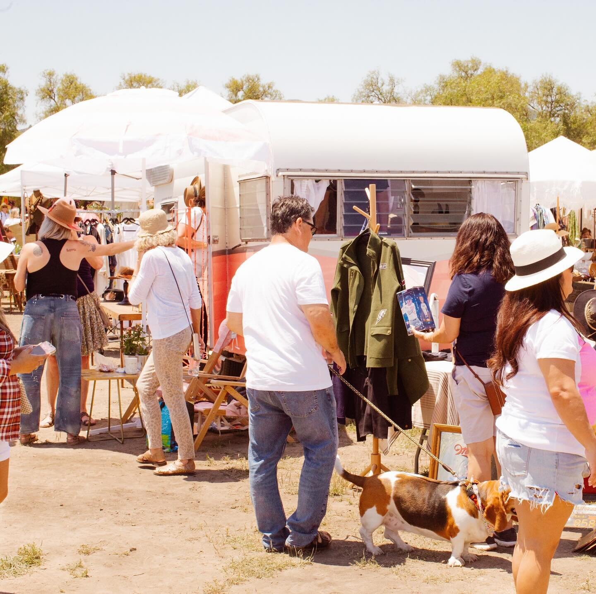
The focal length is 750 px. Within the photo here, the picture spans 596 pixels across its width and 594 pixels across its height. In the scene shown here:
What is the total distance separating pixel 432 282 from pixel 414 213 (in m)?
0.73

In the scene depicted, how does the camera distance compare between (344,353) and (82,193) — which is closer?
(344,353)

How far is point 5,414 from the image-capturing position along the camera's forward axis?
3166 mm

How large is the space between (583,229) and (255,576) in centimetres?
1639

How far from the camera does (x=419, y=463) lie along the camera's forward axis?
5.51 metres

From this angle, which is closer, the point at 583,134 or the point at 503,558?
the point at 503,558

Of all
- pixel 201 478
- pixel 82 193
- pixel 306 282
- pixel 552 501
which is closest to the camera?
pixel 552 501

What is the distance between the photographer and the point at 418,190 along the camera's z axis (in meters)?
7.61

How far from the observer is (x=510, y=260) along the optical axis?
412 cm

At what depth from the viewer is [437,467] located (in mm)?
4891

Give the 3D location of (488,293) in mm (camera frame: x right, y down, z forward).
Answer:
(1016, -21, 4000)

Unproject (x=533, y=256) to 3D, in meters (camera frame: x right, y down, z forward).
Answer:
(0.89, -0.15, 2.84)

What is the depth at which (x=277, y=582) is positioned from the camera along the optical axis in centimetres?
373

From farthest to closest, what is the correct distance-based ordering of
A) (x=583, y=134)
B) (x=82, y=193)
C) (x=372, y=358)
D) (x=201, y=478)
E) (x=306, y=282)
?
1. (x=583, y=134)
2. (x=82, y=193)
3. (x=201, y=478)
4. (x=372, y=358)
5. (x=306, y=282)

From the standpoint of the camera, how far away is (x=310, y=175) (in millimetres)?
7113

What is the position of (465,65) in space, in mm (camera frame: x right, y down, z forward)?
(9539, -13203, 42875)

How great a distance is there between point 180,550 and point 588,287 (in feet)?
44.6

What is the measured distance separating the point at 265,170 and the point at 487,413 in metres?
3.73

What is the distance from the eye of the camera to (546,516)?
2.69 metres

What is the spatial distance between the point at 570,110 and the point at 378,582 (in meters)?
36.8

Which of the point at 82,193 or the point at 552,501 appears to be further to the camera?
the point at 82,193

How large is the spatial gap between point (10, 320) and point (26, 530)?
1048 cm

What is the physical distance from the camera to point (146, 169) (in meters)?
10.4
